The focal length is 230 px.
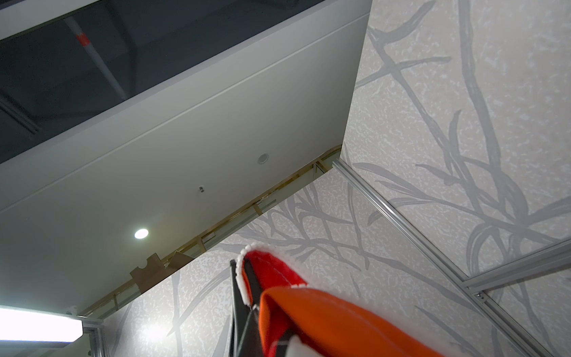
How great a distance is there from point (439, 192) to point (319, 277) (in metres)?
0.417

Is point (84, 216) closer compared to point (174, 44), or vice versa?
point (84, 216)

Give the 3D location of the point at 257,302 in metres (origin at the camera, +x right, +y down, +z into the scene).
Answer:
(-0.015, 0.062, 0.119)

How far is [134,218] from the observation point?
1.912 metres

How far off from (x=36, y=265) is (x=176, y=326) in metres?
1.876

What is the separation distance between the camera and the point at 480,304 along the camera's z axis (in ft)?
2.228

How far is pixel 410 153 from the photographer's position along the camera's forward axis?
673mm

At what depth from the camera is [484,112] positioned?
1.609 ft

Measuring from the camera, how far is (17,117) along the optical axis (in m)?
1.276

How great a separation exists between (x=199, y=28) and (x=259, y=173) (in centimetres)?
138.6

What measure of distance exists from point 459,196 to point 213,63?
151.1 cm

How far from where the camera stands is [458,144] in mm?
560

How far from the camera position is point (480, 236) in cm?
62.0

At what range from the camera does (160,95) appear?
1.440m

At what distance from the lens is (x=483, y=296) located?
26.67 inches

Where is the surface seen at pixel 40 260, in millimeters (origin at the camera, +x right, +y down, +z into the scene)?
(-1932, 600, 1599)

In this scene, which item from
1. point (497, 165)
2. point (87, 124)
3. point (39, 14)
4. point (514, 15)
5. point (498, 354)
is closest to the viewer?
point (514, 15)

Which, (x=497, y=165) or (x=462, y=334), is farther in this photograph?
(x=462, y=334)

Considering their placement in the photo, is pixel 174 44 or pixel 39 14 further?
pixel 174 44

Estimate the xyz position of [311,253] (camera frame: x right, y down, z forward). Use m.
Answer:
(0.087, 0.246, 0.799)

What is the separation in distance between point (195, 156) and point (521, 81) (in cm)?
187.9

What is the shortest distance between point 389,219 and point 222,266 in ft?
2.001

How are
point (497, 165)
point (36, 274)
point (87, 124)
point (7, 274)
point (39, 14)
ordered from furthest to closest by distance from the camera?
point (36, 274)
point (7, 274)
point (87, 124)
point (39, 14)
point (497, 165)
